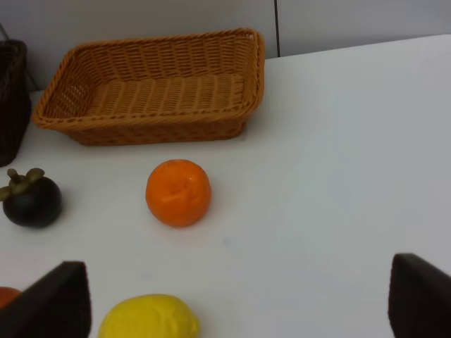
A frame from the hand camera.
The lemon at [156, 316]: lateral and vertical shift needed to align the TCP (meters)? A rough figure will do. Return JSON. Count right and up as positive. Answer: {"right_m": -0.05, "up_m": -0.17}
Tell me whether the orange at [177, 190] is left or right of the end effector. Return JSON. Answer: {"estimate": "left"}
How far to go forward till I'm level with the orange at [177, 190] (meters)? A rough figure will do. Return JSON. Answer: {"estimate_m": 0.31}
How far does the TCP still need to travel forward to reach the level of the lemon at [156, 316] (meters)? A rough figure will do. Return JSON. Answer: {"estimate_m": 0.18}
